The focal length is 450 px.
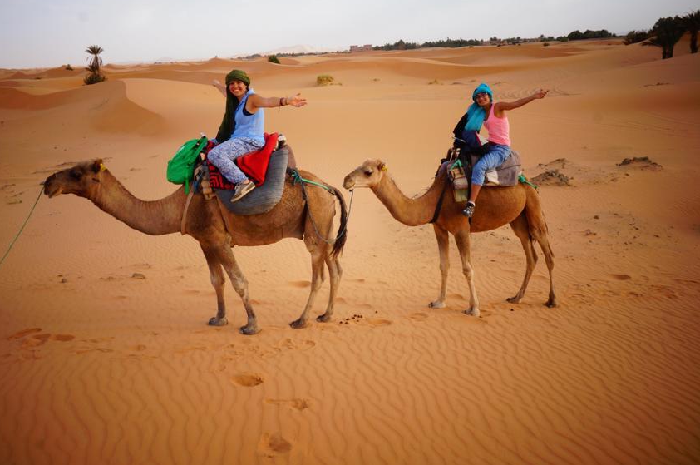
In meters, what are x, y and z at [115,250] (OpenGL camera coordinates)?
(-5.58, -0.43, -10.45)

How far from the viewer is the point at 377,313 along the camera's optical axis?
7303 mm

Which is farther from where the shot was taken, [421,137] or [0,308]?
[421,137]

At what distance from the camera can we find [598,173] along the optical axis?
14896mm

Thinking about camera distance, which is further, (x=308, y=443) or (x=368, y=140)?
(x=368, y=140)

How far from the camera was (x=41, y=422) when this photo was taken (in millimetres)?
4388

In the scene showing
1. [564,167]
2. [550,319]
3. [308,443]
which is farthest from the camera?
[564,167]

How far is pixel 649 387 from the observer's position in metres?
5.32

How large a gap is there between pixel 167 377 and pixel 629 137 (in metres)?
19.7

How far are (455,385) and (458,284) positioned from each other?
3.46 m

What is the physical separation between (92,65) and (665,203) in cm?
5222

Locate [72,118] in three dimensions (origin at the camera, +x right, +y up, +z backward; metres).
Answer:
(-16.31, 6.70, -25.48)

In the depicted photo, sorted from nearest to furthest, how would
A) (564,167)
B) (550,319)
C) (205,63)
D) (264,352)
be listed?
1. (264,352)
2. (550,319)
3. (564,167)
4. (205,63)

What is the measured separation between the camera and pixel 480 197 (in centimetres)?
700

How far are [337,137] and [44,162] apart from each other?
501 inches

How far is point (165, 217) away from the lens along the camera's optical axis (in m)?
5.87

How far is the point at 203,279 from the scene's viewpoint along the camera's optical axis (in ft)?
29.0

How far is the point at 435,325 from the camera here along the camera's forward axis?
22.3 ft

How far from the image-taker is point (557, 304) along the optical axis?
7.56m

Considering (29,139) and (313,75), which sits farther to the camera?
(313,75)

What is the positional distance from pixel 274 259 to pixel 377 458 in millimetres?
6468

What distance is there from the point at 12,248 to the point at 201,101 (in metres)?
20.9

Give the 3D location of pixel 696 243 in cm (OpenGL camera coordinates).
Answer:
(754, -22, -1021)
